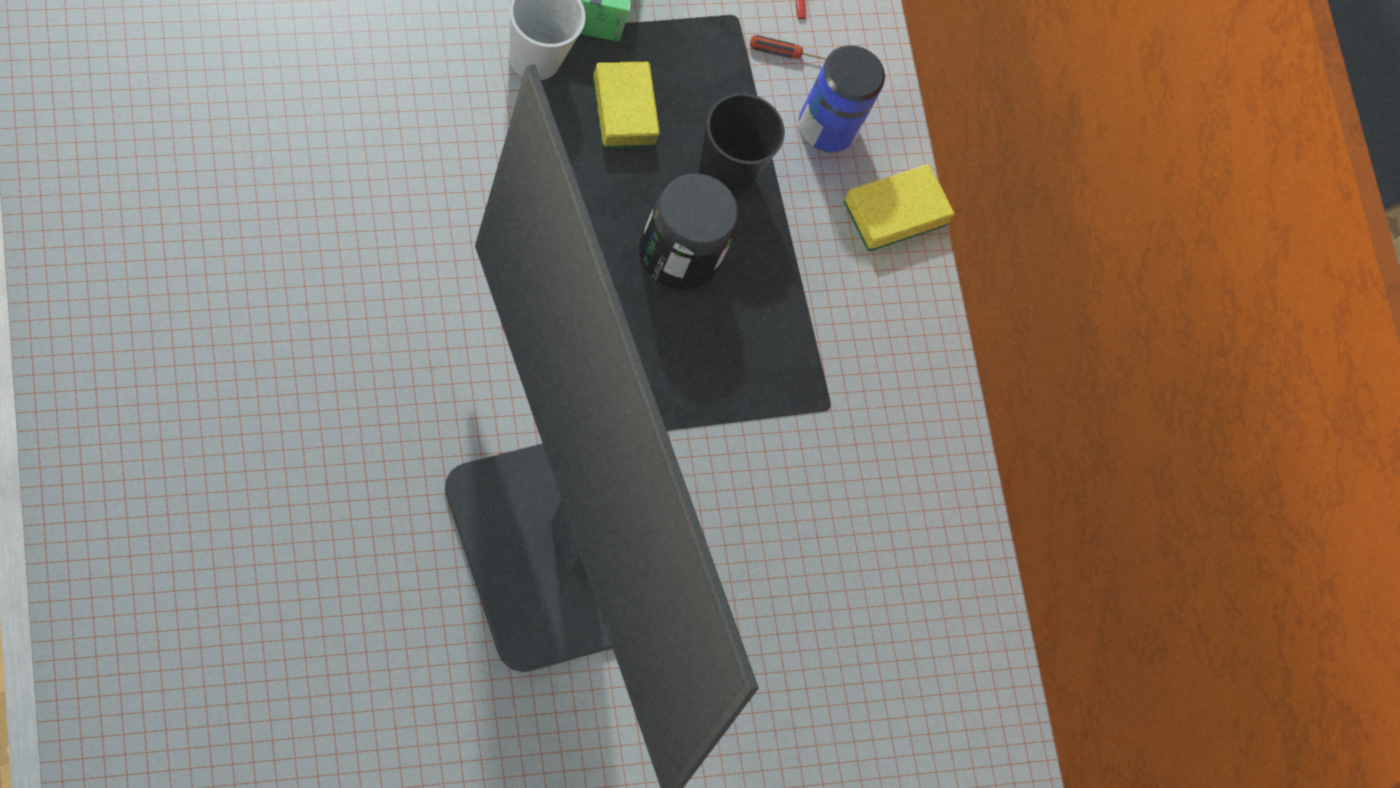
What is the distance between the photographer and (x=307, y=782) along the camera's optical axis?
100.63 inches

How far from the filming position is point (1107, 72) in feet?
9.804

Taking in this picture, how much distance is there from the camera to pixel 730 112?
2841mm

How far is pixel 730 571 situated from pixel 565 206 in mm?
525

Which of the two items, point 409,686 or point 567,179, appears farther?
point 409,686

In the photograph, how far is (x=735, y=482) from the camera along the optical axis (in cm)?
276.1

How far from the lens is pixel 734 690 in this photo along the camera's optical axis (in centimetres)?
221.7

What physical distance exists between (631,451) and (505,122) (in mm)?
645

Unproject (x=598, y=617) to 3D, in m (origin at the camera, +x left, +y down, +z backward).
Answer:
(0.099, 0.217, -2.666)

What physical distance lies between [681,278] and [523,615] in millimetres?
395

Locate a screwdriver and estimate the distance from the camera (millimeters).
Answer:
(779,47), 2952 millimeters

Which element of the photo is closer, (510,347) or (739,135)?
(510,347)

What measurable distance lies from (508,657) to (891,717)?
15.11 inches

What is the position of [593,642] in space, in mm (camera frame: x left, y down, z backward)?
(103, 241, -2655)

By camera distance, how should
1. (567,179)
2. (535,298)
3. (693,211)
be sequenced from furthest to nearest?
1. (693,211)
2. (535,298)
3. (567,179)

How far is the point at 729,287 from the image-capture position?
2.844 metres

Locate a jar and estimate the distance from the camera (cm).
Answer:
[689, 232], 273.6 cm

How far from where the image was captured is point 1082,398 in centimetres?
312.1

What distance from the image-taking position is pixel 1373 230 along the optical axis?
244.0 cm
